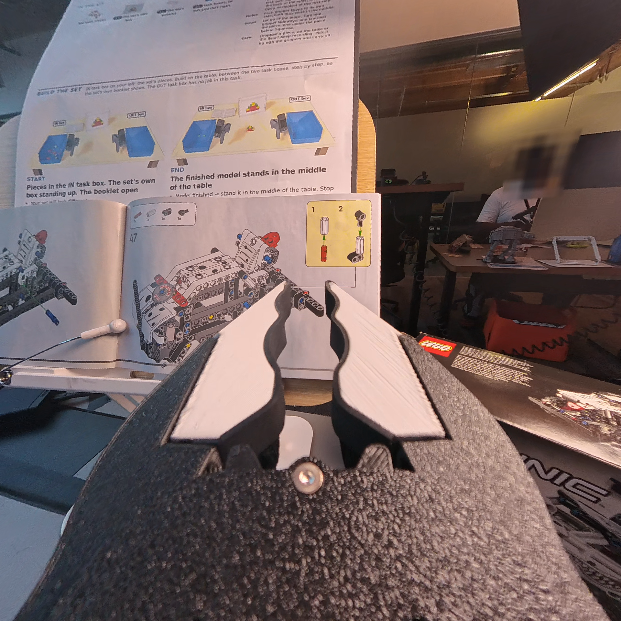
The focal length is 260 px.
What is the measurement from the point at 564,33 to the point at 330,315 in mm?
260

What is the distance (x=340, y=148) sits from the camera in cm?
18.2

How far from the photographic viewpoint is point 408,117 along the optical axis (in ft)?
9.98

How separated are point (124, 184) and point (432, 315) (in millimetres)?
2340

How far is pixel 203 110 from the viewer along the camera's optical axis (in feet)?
0.66

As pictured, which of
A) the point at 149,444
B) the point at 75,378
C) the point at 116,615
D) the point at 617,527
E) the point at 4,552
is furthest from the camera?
the point at 4,552

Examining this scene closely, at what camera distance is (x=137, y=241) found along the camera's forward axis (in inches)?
7.58

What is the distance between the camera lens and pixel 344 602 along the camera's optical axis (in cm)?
3.8

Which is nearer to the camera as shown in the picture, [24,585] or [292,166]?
[292,166]

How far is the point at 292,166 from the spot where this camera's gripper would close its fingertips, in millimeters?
95

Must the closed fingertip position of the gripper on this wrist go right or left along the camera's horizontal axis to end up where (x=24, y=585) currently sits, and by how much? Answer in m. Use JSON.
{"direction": "left", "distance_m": 0.230}

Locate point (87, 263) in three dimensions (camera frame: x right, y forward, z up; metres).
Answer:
(-0.167, 0.195, 0.035)

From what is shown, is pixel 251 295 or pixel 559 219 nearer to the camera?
pixel 251 295

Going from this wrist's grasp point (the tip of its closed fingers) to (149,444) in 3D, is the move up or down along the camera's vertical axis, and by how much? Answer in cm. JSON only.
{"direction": "down", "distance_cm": 4.6}

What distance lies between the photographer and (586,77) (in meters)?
2.66

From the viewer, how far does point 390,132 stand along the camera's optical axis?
312.2 centimetres

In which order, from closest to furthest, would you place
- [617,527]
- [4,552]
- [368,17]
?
[617,527], [4,552], [368,17]

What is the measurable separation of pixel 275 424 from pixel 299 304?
0.361ft

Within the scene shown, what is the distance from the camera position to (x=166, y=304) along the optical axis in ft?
0.60

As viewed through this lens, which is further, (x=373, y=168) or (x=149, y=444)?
(x=373, y=168)

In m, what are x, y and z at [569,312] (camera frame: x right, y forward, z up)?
(1.461, 1.470, -0.010)

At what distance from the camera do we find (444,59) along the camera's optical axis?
282.3 centimetres

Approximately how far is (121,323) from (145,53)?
228 mm

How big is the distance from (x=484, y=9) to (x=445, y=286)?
285.0 cm

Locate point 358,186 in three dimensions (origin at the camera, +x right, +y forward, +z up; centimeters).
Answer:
(3.3, 18.2, 8.7)

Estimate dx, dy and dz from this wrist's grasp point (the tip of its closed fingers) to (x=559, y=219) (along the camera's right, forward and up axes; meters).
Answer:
(1.192, 1.093, 0.419)

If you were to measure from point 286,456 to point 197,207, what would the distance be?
0.28 m
